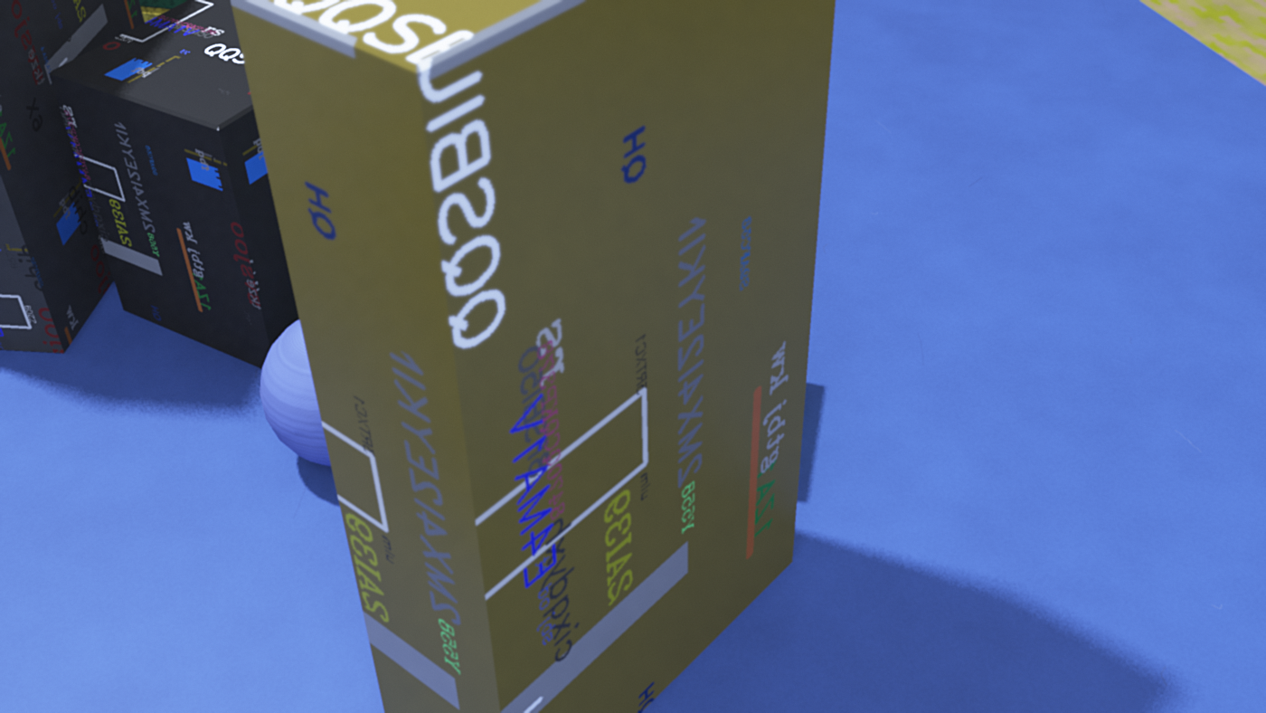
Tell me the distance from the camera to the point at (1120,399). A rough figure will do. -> 0.37 m or so.
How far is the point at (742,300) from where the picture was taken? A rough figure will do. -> Close to 0.25 m.
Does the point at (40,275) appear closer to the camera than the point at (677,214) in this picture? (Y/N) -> N
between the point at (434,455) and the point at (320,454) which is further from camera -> The farther one is the point at (320,454).
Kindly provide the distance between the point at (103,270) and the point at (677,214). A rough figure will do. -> My estimate is 0.25 m.
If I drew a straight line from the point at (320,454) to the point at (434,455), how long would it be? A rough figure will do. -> It comes to 0.13 m.
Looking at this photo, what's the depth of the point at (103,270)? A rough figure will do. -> Close to 0.41 m.
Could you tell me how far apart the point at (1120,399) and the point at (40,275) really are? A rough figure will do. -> Roughly 0.29 m in a straight line.
